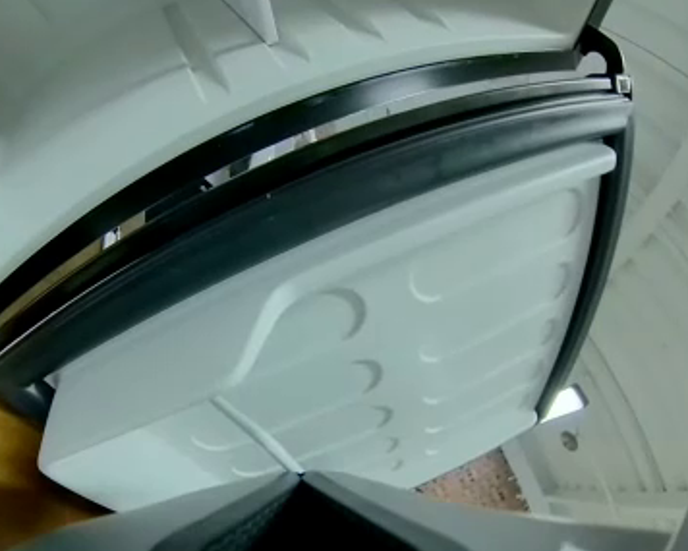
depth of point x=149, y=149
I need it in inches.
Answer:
4.4 in.
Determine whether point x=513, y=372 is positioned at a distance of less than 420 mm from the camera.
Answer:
Yep.
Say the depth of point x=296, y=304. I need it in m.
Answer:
0.147 m.
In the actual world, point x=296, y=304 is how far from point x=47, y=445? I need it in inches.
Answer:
5.6 in.
